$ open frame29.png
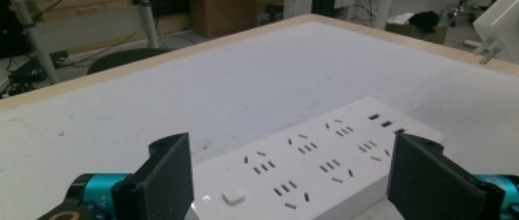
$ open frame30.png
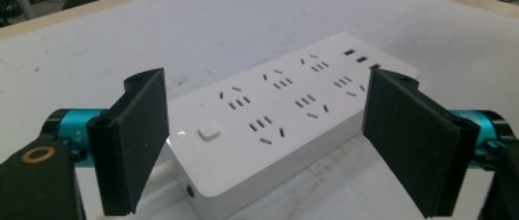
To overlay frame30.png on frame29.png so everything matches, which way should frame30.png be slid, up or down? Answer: down
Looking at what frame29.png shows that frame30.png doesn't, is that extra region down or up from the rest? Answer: up
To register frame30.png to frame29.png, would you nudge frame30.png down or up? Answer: down
